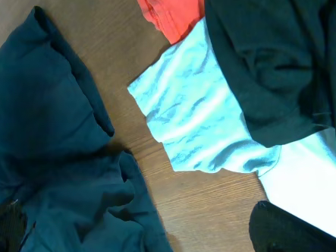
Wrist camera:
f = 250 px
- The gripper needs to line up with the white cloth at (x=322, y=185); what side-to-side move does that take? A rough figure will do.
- Right 19cm
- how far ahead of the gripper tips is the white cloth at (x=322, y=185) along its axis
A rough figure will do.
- Around 13cm
